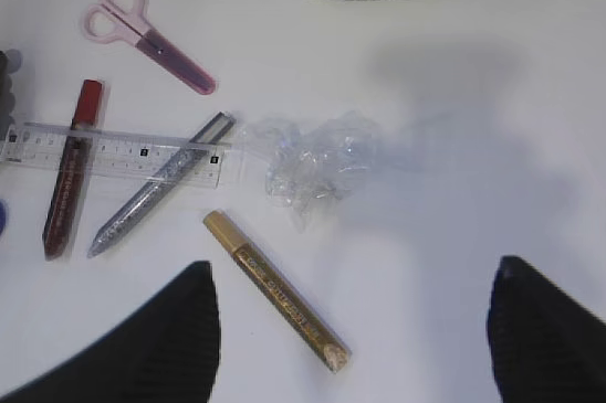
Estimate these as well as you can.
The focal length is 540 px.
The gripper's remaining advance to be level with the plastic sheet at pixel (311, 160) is 24cm.
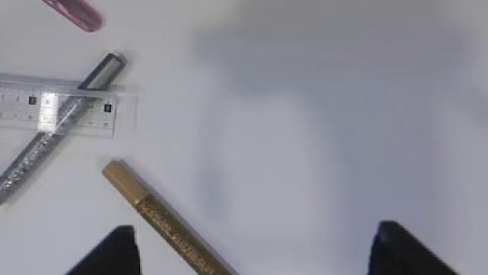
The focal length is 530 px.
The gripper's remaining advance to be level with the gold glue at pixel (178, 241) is 17cm.
